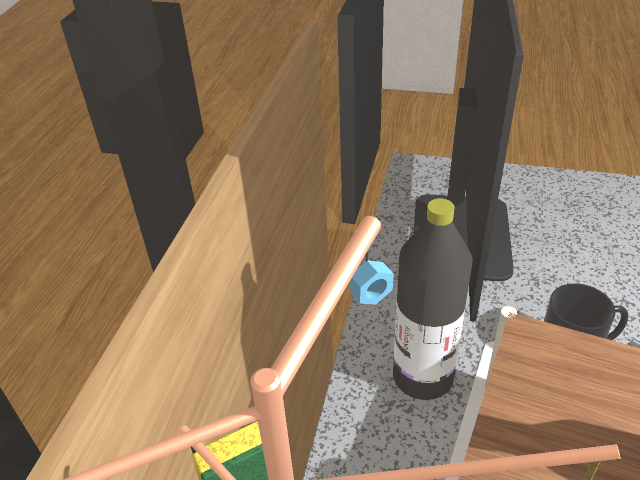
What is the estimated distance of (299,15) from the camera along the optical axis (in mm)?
4047

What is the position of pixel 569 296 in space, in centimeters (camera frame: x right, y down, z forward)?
(35.6, 8.1, 91.2)

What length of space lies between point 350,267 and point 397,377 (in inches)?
22.24

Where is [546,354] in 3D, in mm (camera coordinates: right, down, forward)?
(265, 134, 749)

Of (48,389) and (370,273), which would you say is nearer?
(370,273)

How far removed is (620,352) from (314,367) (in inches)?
38.60

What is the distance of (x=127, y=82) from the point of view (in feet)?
5.67

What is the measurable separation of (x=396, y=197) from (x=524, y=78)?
2.37 m

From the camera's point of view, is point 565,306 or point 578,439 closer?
point 578,439

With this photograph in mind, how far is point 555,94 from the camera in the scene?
3165 millimetres

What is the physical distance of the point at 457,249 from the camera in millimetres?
744

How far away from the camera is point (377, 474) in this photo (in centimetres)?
36.3

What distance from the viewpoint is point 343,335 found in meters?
0.99

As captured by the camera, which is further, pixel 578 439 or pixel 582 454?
pixel 578 439

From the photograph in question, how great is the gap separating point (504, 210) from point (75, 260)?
173.9cm

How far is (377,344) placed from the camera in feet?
3.20

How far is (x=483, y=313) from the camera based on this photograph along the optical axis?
1.01 meters
